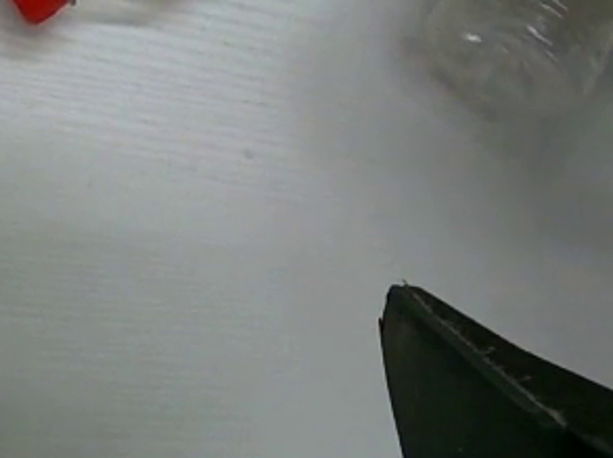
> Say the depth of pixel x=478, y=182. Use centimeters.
Around 36.2cm.
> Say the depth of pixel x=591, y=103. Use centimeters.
Around 37.7cm.
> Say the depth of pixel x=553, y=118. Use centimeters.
Around 37.2cm.
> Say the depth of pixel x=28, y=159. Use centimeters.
Around 29.8cm.
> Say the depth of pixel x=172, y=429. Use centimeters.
Around 32.7cm.
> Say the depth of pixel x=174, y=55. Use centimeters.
Around 31.3cm.
